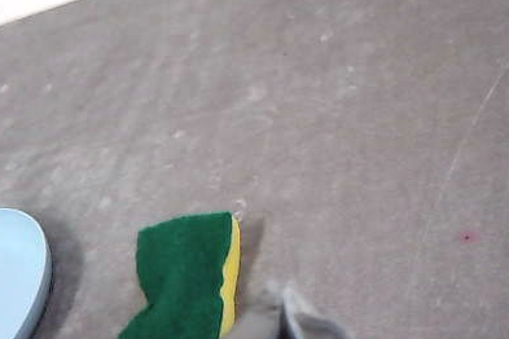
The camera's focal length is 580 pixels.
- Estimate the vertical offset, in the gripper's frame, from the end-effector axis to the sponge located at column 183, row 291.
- 107 millimetres down
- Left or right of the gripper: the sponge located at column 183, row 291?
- left
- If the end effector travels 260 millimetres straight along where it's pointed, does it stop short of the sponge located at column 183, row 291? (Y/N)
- N
